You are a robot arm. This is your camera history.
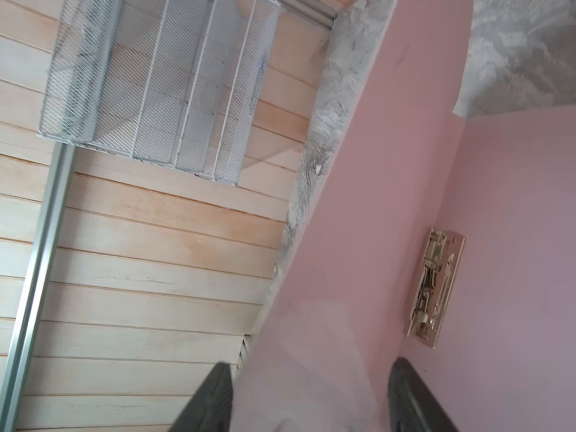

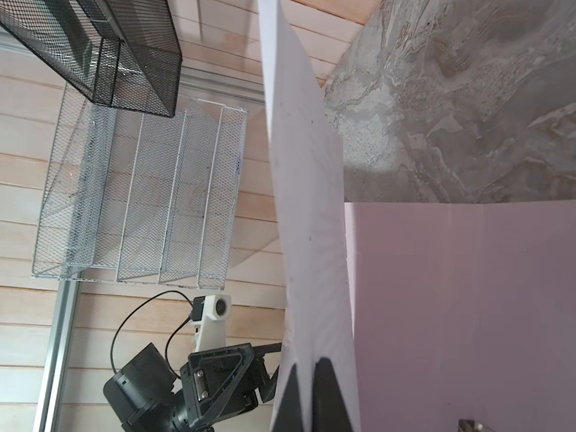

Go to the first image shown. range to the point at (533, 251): 21.3 cm.
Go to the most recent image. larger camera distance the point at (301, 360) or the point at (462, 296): The point at (462, 296).
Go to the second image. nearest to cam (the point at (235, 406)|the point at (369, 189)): The point at (369, 189).
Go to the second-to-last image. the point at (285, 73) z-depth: 70.2 cm.
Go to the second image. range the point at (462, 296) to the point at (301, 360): 13.1 cm.
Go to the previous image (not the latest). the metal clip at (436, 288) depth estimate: 28.4 cm.
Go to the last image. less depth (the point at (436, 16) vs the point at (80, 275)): The point at (436, 16).
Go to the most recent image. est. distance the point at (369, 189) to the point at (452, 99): 12.9 cm.
